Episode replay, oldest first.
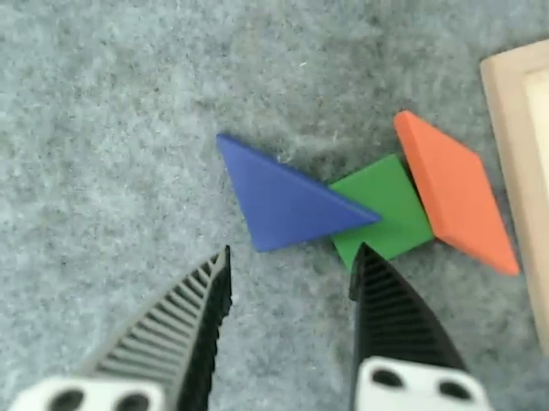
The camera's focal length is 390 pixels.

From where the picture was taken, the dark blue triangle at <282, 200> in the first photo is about 14.1 cm away.
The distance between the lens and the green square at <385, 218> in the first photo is 14.5 cm.
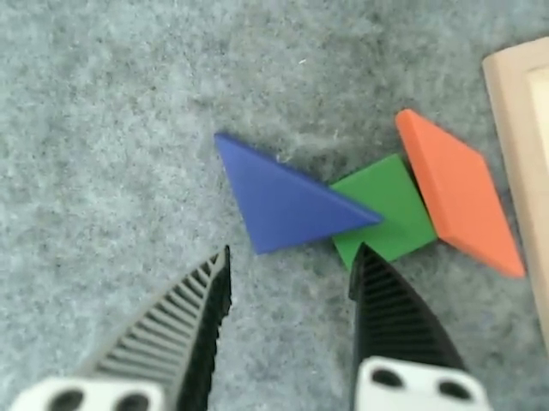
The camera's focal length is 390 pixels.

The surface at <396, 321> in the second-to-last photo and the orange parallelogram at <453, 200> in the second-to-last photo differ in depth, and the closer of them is the surface at <396, 321> in the second-to-last photo.
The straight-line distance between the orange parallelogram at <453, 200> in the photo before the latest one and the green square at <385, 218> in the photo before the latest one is 2.4 cm.
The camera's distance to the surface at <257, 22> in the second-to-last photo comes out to 15.2 cm.
